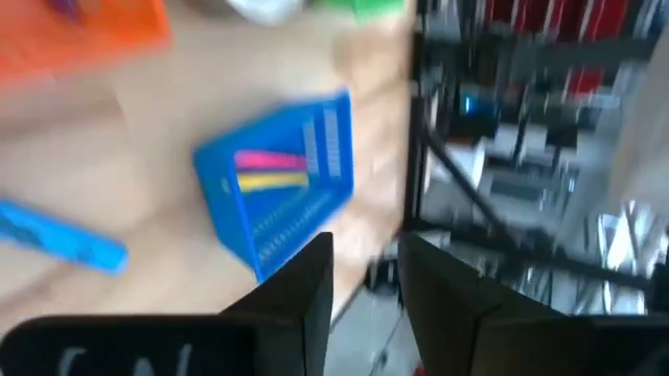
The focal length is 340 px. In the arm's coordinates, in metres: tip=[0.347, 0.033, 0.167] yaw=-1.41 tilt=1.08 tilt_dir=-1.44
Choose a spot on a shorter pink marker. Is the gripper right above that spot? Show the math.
Shorter pink marker: pixel (252, 160)
Going straight down, the gripper lands at: (80, 172)
Offset right in the image ≈ 0.116 m
Offset up in the image ≈ -0.021 m, after correcting for the viewing angle (in raw pixels, the point is above the landing spot)
Image right, in the arm's axes = (cos(yaw), sin(yaw)) = (cos(-1.41), sin(-1.41)) = (0.160, -0.987)
Image up, in the arm's axes = (-sin(yaw), cos(yaw)) = (0.987, 0.160)
Move = offset right · image right + offset up · image up = 0.116 · (0.160, -0.987) + (-0.021) · (0.987, 0.160) = (-0.002, -0.118) m
Target = tip + move = (0.347, 0.033) + (-0.002, -0.118) = (0.345, -0.085) m
Distance to move = √((-0.002)² + (-0.118)²) = 0.118 m
Lined up (within 0.02 m)? 0.118 ≥ 0.02, so no
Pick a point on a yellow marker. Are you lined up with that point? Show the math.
Yellow marker: pixel (254, 182)
Going straight down, the gripper lands at: (80, 172)
Offset right in the image ≈ 0.120 m
Offset up in the image ≈ -0.042 m
Image right, in the arm's axes = (cos(yaw), sin(yaw)) = (cos(-1.41), sin(-1.41)) = (0.160, -0.987)
Image up, in the arm's axes = (-sin(yaw), cos(yaw)) = (0.987, 0.160)
Move = offset right · image right + offset up · image up = 0.120 · (0.160, -0.987) + (-0.042) · (0.987, 0.160) = (-0.022, -0.125) m
Target = tip + move = (0.347, 0.033) + (-0.022, -0.125) = (0.325, -0.092) m
Distance to move = √((-0.022)² + (-0.125)²) = 0.127 m
Lined up (within 0.02 m)? 0.127 ≥ 0.02, so no
